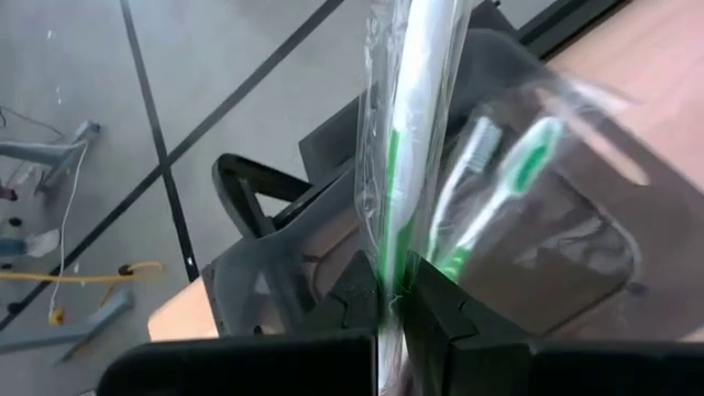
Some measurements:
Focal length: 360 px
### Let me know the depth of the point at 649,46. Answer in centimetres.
18.9 cm.

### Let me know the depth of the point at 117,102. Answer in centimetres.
215.4 cm.

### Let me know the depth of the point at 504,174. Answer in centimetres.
20.5 cm.

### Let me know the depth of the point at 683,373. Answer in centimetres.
3.6 cm.

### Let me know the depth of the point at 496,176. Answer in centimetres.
20.6 cm.

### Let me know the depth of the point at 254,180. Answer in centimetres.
29.2 cm.

